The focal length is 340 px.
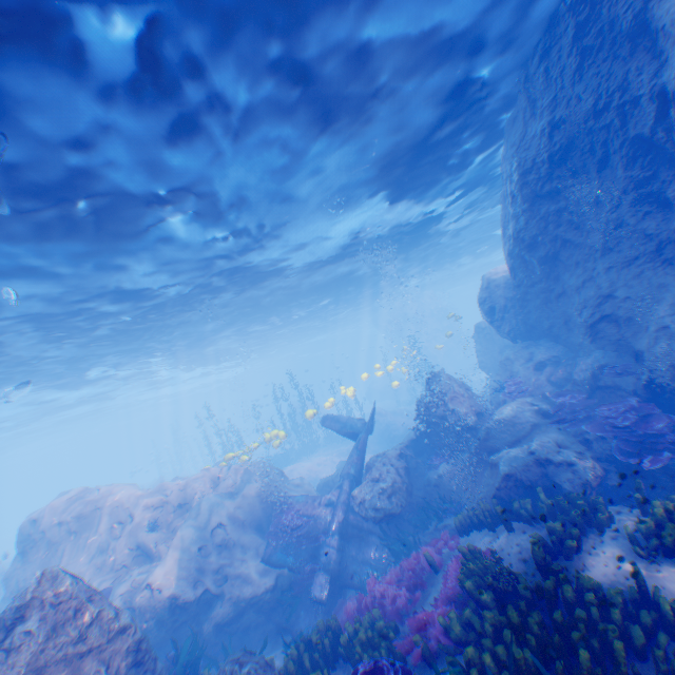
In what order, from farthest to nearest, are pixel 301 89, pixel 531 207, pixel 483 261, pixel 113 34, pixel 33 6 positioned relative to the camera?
pixel 483 261 > pixel 531 207 > pixel 301 89 > pixel 113 34 > pixel 33 6

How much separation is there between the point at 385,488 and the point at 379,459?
229 centimetres

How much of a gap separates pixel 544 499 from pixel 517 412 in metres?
4.18

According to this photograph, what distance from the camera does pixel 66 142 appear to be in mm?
6766

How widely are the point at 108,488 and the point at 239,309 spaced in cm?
1223

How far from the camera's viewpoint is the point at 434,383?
48.1 feet

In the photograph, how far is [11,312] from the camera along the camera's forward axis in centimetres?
1248

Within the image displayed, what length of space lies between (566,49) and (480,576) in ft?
39.4

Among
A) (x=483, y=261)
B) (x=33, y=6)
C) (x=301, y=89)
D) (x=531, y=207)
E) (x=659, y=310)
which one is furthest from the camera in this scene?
(x=483, y=261)

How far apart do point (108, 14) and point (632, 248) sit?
1257cm

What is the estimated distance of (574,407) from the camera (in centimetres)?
1049

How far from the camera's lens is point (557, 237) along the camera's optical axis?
36.7ft

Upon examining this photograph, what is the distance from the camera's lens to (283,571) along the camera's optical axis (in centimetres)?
1195

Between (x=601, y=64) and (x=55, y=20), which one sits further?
(x=601, y=64)

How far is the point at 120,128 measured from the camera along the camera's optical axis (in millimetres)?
6871

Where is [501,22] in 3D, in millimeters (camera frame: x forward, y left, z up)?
(7684, -3734, 7167)

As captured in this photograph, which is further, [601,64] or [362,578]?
[362,578]

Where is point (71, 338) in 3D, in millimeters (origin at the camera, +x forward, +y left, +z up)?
(17031, 13439, -27)

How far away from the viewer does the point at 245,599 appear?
11227 millimetres

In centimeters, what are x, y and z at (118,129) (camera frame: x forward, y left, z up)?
(688, 446, 425)

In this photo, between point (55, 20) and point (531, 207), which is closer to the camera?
point (55, 20)

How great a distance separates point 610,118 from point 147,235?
13212 mm

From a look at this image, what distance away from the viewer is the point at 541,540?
6.77m
